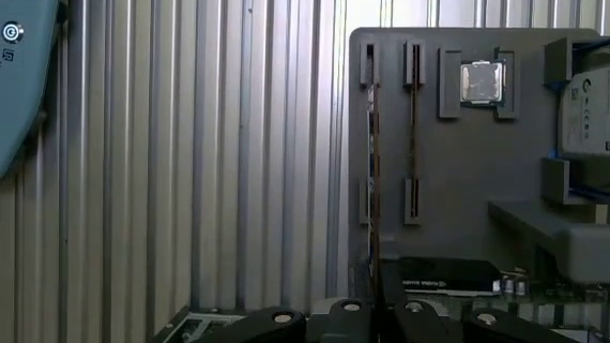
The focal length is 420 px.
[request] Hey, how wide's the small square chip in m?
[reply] 0.033m, roughly.
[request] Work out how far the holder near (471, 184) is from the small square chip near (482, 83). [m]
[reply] That's roughly 0.083m.
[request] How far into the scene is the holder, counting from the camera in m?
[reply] 0.350m, roughly.
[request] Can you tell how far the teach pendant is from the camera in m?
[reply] Close to 0.322m.
